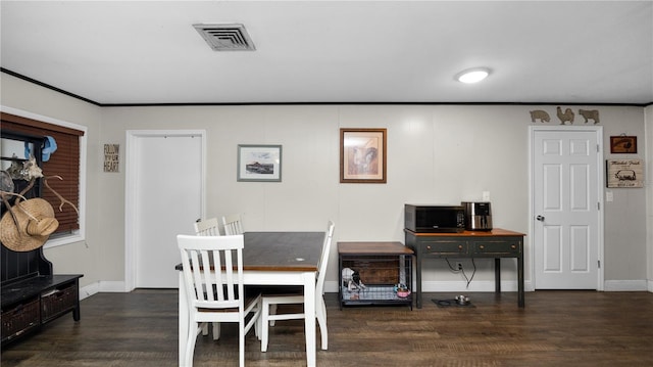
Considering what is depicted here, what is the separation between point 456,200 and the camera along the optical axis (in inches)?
155

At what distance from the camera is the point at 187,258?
201 cm

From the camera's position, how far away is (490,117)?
3949 mm

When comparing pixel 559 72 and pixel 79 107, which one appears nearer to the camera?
pixel 559 72

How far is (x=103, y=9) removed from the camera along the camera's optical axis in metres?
1.92

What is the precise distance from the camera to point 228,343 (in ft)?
8.43

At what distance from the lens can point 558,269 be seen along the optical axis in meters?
3.91

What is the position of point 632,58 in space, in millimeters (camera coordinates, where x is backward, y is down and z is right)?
(-2621, -979, 2404)

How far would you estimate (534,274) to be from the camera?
3893 millimetres

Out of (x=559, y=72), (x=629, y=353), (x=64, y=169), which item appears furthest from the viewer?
(x=64, y=169)

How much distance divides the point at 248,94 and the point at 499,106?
2918 mm

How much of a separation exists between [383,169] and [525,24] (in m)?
2.09

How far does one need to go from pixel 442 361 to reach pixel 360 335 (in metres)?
0.65

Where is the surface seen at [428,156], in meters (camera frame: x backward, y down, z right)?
(-3.94, -0.31, 1.20)

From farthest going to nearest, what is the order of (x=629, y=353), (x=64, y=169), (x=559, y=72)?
(x=64, y=169) → (x=559, y=72) → (x=629, y=353)

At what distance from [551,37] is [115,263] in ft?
15.6

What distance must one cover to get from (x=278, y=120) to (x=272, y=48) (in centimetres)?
153

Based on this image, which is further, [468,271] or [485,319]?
[468,271]

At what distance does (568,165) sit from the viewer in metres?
3.91

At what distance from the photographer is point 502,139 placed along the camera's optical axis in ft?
12.9

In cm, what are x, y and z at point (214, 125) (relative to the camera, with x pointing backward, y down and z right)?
(-397, -69, -133)

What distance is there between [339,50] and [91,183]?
3.26 metres

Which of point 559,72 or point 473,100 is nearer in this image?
point 559,72
